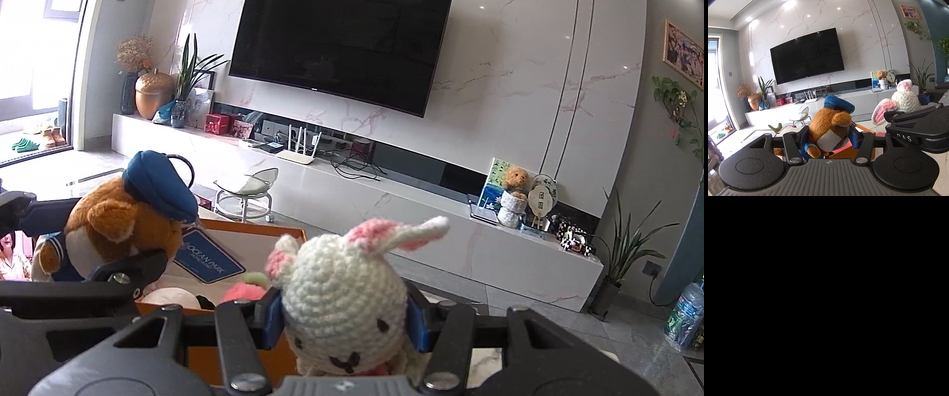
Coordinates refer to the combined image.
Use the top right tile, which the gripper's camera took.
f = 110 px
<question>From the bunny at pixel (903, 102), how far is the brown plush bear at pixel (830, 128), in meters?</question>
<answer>approximately 0.104 m</answer>
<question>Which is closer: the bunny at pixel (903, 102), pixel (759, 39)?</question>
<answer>the bunny at pixel (903, 102)</answer>
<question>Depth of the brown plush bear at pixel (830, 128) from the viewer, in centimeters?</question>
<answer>approximately 12.1 cm</answer>
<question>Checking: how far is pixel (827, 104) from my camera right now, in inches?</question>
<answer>approximately 5.7 in</answer>
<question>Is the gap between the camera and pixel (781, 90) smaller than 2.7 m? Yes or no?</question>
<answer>yes</answer>
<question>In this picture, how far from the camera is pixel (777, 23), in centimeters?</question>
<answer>approximately 162.5 cm</answer>
